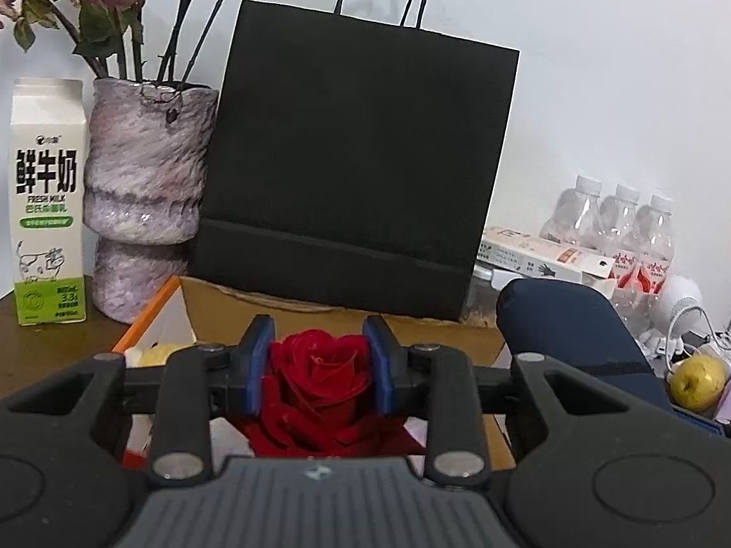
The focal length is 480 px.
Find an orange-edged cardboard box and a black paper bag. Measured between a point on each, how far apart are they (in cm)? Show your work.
Orange-edged cardboard box: pixel (220, 314), depth ≈ 43.4 cm
Black paper bag: pixel (355, 172), depth ≈ 41.7 cm
Offset in the image plane ≈ 17.9 cm
Depth offset = 43.4 - 41.7 = 1.7 cm
Distance = √(offset in the image plane² + depth offset²) = √(17.9² + 1.7²) = 18.0 cm
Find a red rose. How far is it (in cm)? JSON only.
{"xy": [319, 375], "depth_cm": 12.5}
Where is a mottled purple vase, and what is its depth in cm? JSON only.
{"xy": [146, 192], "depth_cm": 41.0}
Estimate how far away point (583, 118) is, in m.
0.506
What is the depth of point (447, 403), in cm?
8.0
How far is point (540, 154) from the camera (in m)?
0.520
